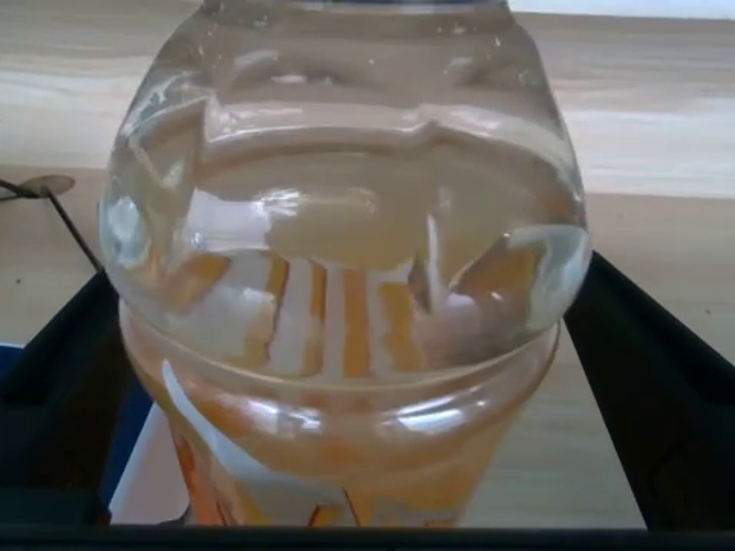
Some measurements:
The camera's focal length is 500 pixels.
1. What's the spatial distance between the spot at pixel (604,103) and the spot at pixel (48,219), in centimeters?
45.3
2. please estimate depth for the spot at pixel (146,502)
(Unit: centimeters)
15.0
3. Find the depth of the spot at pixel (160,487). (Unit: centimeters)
15.8
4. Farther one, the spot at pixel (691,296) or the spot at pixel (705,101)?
spot at pixel (705,101)
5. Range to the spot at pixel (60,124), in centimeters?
41.4
